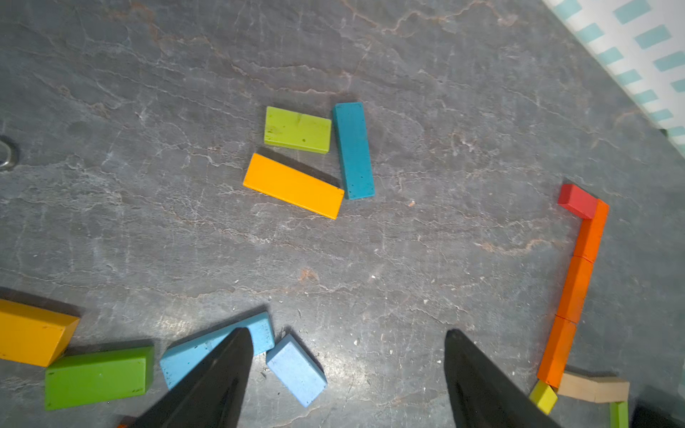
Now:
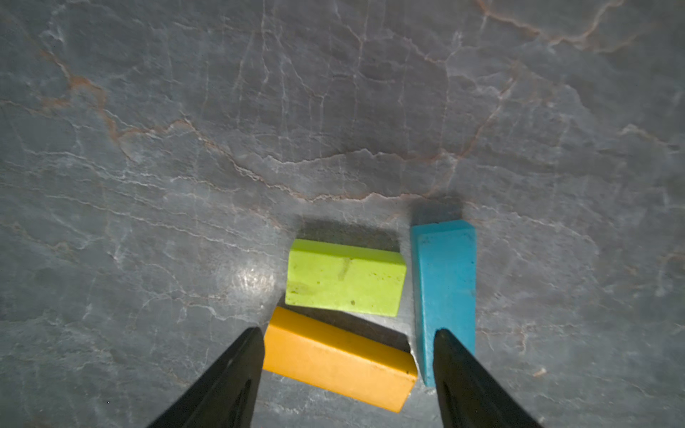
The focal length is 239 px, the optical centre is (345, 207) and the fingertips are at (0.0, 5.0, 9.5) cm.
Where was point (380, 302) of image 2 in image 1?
[319, 140]
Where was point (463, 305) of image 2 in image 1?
[362, 145]
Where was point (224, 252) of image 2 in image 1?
[221, 117]
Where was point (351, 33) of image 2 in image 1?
[295, 10]
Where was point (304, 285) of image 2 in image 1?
[276, 128]
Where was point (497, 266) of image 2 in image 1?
[378, 135]
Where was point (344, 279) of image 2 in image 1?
[298, 125]
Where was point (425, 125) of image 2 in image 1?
[333, 57]
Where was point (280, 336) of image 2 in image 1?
[259, 161]
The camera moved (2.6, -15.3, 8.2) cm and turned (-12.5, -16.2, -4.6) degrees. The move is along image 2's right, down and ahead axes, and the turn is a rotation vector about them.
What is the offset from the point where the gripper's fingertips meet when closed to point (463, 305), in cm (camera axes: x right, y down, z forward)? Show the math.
In image 1: (362, 145)
Lens distortion: small
With the camera's turn undone = (362, 145) rotated by (12.5, 16.2, 4.6) degrees = (447, 83)
Shift in y = 83 - 305 = -222 px
Pixels from centre = 83 - 207 = -124 px
Depth = (focal length * move down - pixels from centre * move ahead) / shift = (239 * (-15.3) - (-124) * 8.2) / (-222) = (-3656.7 - (-1016.8)) / (-222) = -2639.9 / (-222) = 11.9 cm
Right of the camera ~ 5.9 cm
Down from the camera ~ 4.6 cm
Offset = (right, down, depth) - fingertips = (5.9, 4.6, 11.9) - (0.0, 5.0, 9.5) = (5.9, -0.4, 2.4) cm
Between the fingers? no
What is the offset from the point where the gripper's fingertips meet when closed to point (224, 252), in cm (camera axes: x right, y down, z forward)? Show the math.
In image 1: (221, 117)
Lens distortion: small, but non-square pixels can throw off triangulation
Depth ~ 13.4 cm
Right of the camera = (x - centre x) * depth / focal length = (224 - 345) * 13.4 / 239 = -6.8 cm
Down from the camera = (y - centre y) * depth / focal length = (252 - 207) * 13.4 / 239 = 2.5 cm
Offset = (right, down, depth) - fingertips = (-6.8, 2.5, 13.4) - (0.0, 5.0, 9.5) = (-6.8, -2.5, 3.9) cm
Between the fingers? no
